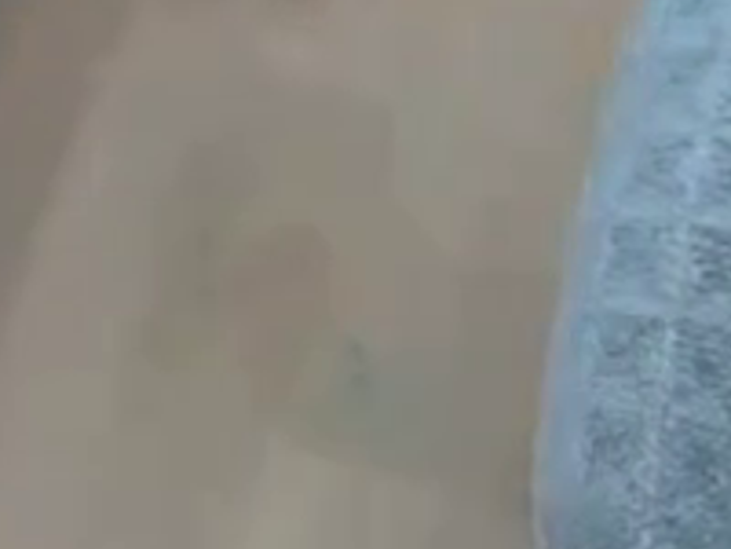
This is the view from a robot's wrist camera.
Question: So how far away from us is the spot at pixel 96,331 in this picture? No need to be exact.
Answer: 19 centimeters

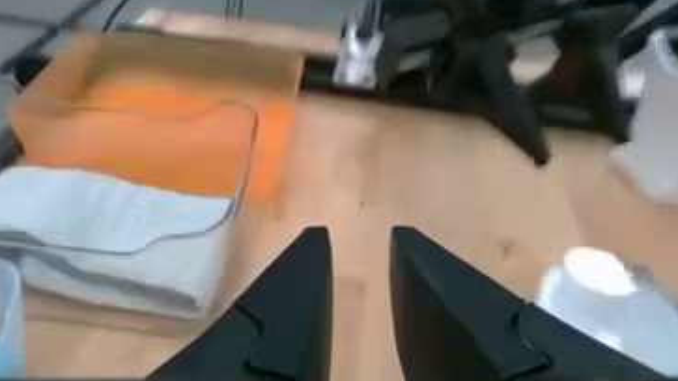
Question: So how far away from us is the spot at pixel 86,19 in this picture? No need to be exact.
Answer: 273 centimeters

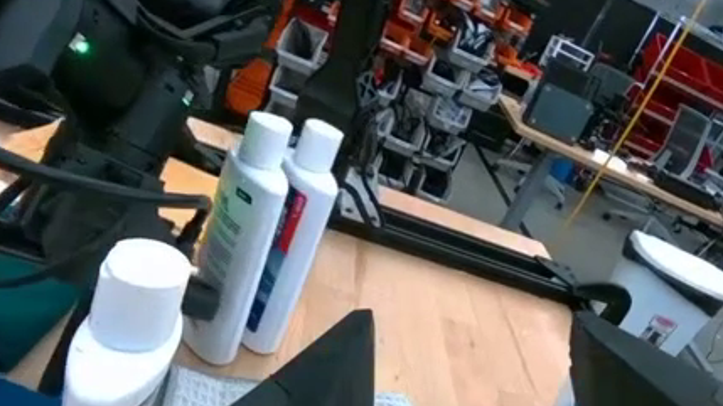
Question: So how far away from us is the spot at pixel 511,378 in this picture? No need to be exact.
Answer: 51 centimeters

